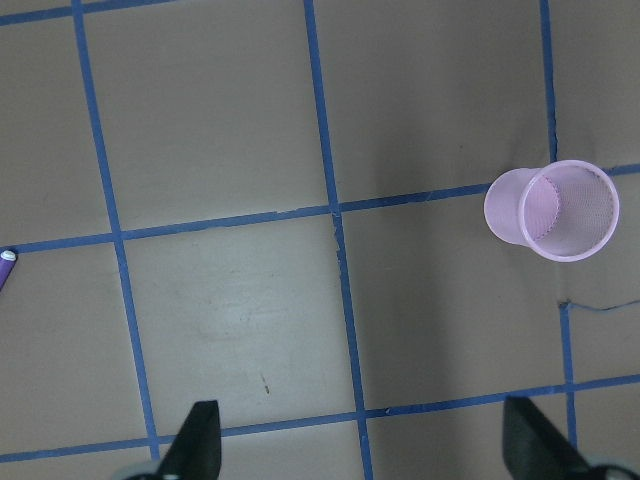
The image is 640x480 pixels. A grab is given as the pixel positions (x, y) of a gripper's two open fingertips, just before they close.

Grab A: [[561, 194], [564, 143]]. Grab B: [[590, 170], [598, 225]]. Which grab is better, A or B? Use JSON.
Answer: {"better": "A", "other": "too_narrow"}

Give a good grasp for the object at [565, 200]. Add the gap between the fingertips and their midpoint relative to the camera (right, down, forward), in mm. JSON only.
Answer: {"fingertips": [[549, 193], [553, 140]], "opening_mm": 49, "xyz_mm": [213, -70, 432]}

